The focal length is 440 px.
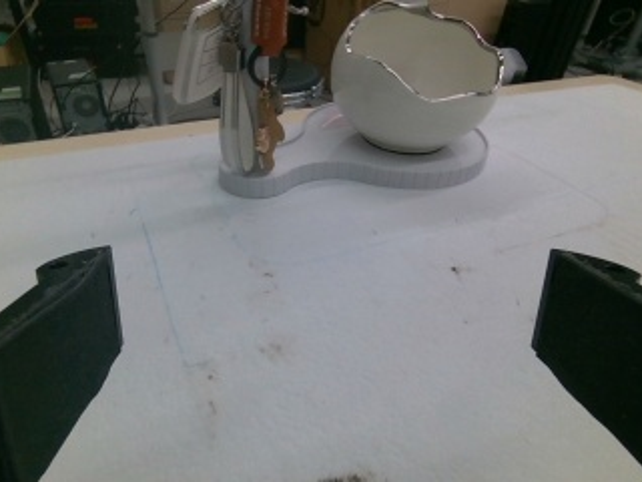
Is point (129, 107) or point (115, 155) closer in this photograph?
point (115, 155)

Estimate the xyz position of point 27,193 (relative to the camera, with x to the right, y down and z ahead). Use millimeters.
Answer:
(-222, -36, 309)

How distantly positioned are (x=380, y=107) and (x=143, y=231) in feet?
0.642

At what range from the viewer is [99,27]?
224.5 cm

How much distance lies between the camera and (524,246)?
30.7 centimetres

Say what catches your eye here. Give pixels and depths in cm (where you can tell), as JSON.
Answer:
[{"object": "white stand", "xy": [330, 167], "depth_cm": 35.4}, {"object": "egg-shaped bowl", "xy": [414, 85]}]

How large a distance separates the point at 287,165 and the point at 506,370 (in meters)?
0.209

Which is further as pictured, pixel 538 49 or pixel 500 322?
pixel 538 49

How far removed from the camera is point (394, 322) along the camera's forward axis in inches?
9.40

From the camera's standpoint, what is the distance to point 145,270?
25.4cm

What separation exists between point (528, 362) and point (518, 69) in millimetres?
2442

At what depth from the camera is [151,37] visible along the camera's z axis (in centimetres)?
158.5

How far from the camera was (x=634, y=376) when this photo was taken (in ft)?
0.246

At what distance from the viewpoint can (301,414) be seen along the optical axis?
0.190 metres

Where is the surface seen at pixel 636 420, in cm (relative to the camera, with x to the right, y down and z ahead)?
(5.1, 2.9, 7.5)

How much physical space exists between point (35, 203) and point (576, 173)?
447 mm

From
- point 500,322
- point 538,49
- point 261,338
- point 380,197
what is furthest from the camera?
point 538,49

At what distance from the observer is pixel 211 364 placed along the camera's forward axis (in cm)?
20.6
